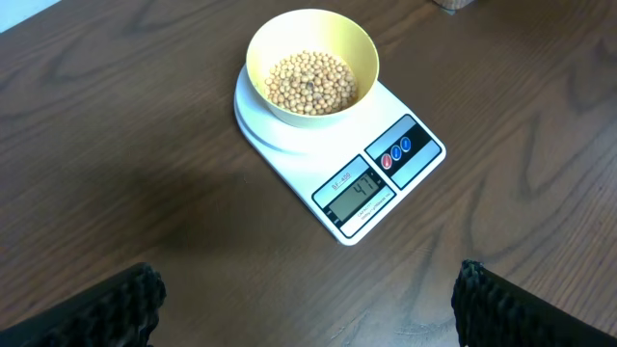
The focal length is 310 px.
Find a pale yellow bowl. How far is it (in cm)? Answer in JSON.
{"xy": [315, 30], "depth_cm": 31.3}
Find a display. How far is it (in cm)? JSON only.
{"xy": [361, 191], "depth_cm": 30.5}
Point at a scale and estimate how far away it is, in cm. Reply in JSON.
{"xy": [352, 165], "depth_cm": 31.0}
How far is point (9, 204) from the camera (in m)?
0.307
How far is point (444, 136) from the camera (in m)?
0.349
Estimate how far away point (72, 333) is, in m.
0.061
